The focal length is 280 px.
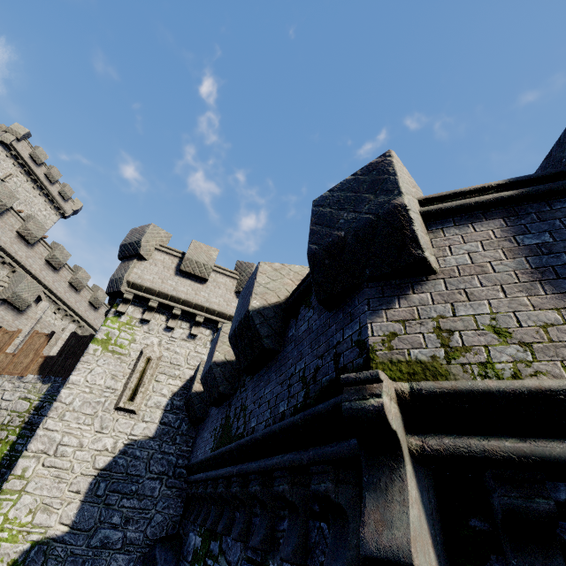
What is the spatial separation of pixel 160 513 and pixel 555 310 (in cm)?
1112

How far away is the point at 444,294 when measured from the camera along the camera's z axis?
9.02 ft

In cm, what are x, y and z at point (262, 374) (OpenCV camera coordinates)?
(-40, 175, 542)

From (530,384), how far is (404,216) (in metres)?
1.79

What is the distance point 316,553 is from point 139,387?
9063 millimetres

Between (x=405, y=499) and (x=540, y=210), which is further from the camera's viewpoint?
(x=540, y=210)

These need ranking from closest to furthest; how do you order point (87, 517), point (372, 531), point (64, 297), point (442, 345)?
point (372, 531)
point (442, 345)
point (87, 517)
point (64, 297)

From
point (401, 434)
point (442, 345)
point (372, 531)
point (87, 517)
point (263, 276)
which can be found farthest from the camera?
point (87, 517)

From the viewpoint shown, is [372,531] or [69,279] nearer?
[372,531]

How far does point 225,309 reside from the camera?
13.0 m

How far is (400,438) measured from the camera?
209 cm

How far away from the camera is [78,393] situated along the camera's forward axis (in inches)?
373

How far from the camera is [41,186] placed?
35.8 meters

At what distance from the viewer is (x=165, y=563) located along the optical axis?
777 centimetres

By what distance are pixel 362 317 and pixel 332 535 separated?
6.97 ft

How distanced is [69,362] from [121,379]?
4.13 meters

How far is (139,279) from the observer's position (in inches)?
474

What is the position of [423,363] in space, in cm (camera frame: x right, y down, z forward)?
(119, 68, 241)

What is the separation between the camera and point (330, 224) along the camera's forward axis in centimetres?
377

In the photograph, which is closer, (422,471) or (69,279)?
(422,471)

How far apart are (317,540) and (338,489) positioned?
946 mm

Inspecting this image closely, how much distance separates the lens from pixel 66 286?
26.2 meters

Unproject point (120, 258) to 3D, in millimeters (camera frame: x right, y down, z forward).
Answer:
(-7329, -1098, 12781)
